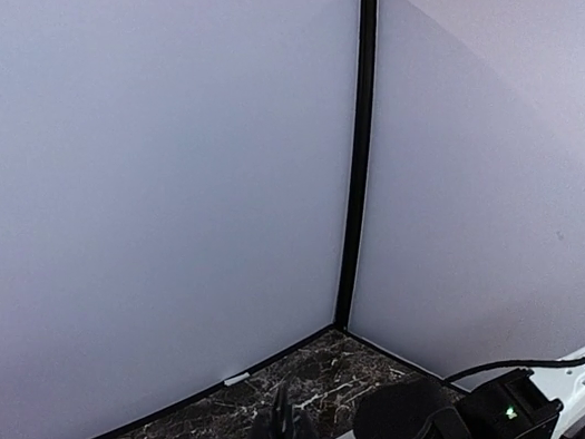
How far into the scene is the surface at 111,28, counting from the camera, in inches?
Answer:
The camera is separated from the surface at 111,28 by 18.2 in.
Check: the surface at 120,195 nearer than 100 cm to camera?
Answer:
yep
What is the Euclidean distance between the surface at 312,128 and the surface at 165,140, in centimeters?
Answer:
distance from the surface at 312,128 to the surface at 165,140 is roughly 34.7 cm
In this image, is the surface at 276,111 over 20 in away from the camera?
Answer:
yep
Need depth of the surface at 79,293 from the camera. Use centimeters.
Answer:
The camera sees the surface at 79,293 at a depth of 52.5 cm.
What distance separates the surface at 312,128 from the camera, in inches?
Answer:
The camera sees the surface at 312,128 at a depth of 32.0 in.
